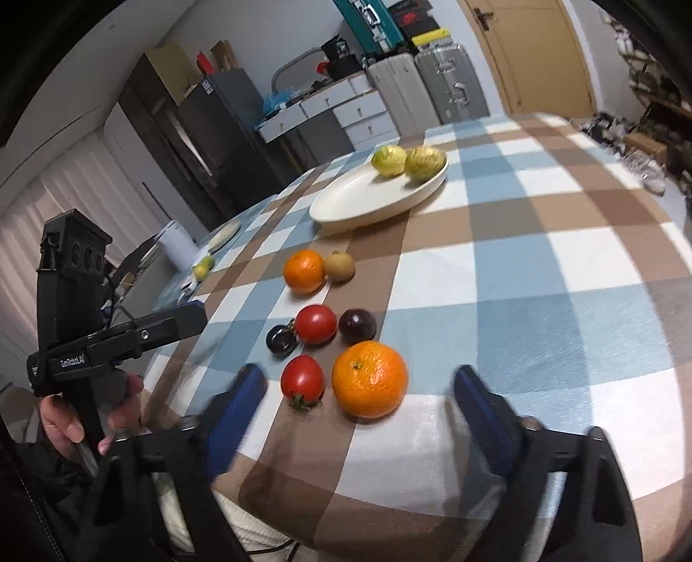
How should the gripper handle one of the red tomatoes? Grip it gently to avoid crushing it
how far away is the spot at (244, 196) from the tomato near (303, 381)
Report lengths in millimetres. 2632 millimetres
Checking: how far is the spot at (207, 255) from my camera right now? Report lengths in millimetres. 880 millimetres
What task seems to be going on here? Picking up fruit from a table
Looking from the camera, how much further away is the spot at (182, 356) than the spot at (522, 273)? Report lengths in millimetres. 137 millimetres
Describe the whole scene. A table with a blue, brown and white checked cloth holds several small round fruits, and farther back is a white plate with two yellow-green fruits on it. Gripper jaws reach in from the bottom, and a hand holds another black device at the left. Behind the table are suitcases, a white desk with drawers, a dark fridge-like cabinet and a wooden door.
